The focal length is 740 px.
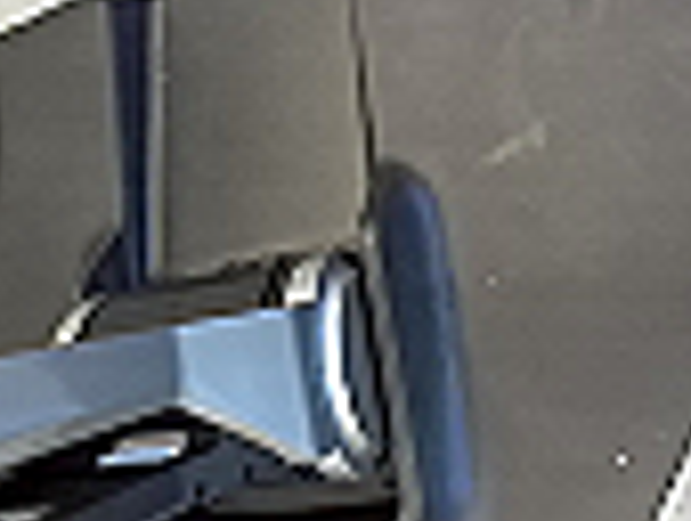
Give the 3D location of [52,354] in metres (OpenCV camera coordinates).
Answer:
(-0.093, 0.030, 0.234)

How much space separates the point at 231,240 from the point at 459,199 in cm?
18.0

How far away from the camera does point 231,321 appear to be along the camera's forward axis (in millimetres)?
316

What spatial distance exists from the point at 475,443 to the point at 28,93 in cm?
42.9

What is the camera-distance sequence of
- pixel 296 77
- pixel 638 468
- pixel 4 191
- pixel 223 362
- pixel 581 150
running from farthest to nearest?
pixel 4 191 → pixel 296 77 → pixel 581 150 → pixel 638 468 → pixel 223 362

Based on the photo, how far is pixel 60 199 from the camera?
0.548m

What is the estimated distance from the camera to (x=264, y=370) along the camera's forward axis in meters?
0.325

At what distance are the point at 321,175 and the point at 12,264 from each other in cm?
25.3

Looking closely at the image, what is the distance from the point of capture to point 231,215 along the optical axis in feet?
1.718

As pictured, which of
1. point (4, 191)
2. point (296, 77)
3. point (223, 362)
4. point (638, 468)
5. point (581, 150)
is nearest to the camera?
point (223, 362)

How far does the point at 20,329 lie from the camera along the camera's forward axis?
0.552 meters

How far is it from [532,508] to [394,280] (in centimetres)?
13.9

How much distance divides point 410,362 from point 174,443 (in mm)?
133

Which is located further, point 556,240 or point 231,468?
point 556,240

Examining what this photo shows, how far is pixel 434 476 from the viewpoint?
385 mm

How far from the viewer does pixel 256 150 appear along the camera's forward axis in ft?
1.718

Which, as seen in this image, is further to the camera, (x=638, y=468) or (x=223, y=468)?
(x=638, y=468)

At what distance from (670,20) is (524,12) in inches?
3.04

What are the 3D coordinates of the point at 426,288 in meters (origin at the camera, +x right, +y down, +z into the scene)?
(0.045, 0.016, 0.403)

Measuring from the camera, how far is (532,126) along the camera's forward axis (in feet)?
1.337

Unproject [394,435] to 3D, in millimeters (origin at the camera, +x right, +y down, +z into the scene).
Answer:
(26, 93, 384)

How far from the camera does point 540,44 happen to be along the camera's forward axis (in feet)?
1.352

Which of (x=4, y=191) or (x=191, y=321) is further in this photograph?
(x=4, y=191)
